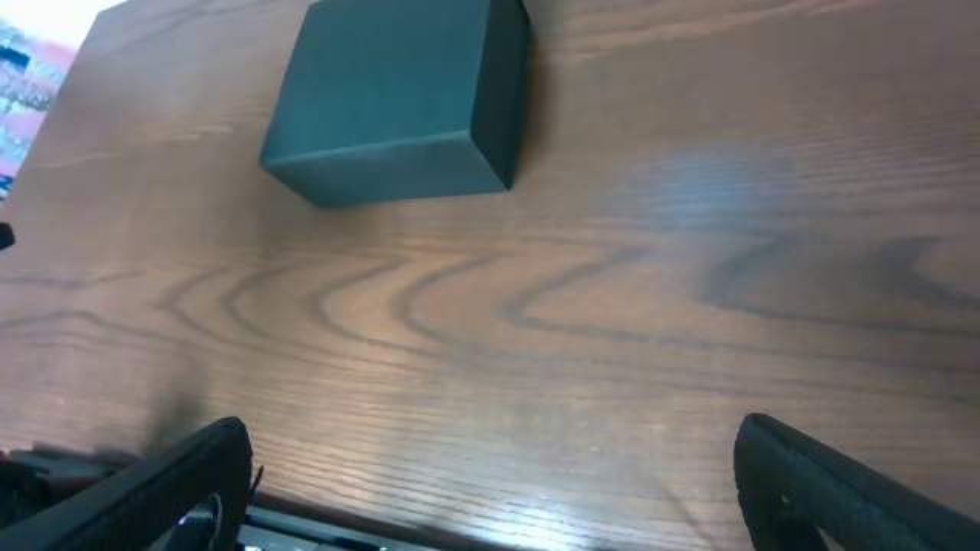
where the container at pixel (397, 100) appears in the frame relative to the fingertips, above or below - above
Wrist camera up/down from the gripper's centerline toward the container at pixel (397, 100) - up
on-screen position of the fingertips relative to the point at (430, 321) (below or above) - below
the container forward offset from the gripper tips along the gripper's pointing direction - 0.324 m
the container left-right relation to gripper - left
